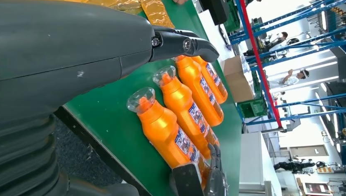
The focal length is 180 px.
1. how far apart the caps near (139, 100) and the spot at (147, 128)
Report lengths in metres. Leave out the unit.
0.065
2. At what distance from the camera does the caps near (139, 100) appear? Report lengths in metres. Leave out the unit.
0.344
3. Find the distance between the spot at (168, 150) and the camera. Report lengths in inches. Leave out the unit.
14.9
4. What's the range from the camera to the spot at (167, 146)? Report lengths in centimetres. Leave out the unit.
37.4
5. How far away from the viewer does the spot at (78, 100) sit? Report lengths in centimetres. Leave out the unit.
28.6
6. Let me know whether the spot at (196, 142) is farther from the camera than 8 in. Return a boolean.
true
